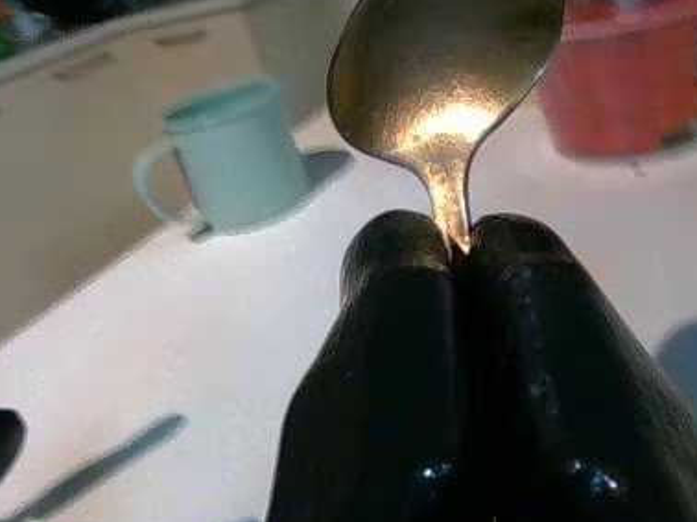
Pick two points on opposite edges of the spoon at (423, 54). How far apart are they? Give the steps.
Physical span ~ 3.3 cm
Opposite edges: (346, 20), (523, 99)
Apparent span = sqrt((523 - 346)**2 + (99 - 20)**2) = 194 px
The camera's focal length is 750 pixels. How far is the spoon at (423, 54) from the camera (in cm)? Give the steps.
Depth = focal length * physical span / apparent span = 750 * 3.3 / 194 = 12.8 cm
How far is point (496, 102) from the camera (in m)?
0.117
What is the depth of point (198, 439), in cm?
29.2
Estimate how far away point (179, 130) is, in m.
0.455
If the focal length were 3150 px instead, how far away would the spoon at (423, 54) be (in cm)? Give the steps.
Depth = focal length * physical span / apparent span = 3150 * 3.3 / 194 = 53.6 cm
